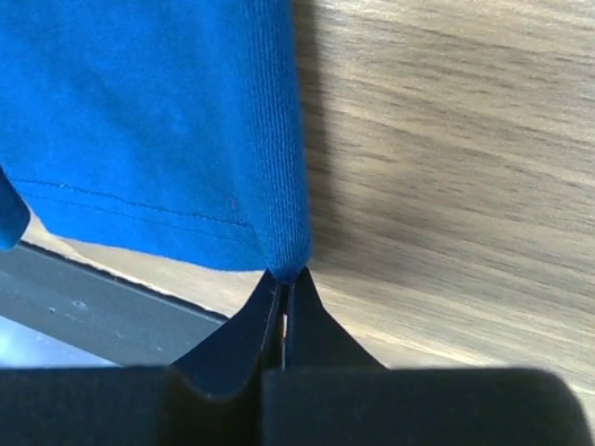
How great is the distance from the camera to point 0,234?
0.17 m

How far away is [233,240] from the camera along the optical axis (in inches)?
5.64

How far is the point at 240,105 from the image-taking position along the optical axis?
0.319 ft

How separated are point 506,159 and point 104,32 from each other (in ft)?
0.27

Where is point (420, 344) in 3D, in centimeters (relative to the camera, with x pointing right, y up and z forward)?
(3.9, -3.9, 16.5)

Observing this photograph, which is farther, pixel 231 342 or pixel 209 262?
pixel 209 262

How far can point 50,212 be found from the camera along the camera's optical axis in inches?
6.51

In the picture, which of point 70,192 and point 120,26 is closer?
point 120,26

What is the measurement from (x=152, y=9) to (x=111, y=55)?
0.059 ft

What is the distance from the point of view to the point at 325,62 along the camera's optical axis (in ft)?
0.31

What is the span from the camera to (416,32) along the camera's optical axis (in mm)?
82

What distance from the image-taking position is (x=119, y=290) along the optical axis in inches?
9.21

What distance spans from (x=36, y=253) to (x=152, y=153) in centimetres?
14.3

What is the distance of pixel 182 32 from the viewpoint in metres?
0.10

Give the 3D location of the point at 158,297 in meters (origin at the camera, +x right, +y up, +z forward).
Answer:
(-0.059, -0.032, 0.223)

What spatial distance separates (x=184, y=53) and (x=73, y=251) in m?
0.15

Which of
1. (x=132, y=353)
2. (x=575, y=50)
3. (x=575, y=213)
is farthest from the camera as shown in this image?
(x=132, y=353)

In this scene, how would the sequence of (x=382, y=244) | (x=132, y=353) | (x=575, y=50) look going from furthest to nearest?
(x=132, y=353), (x=382, y=244), (x=575, y=50)

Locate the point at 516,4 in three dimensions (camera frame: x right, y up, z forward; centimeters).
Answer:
(3.2, 3.1, 7.2)

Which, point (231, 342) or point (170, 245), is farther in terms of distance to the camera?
point (170, 245)

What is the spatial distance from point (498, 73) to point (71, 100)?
95mm

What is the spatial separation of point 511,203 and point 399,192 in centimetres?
2.3

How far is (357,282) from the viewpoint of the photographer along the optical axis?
5.91 inches
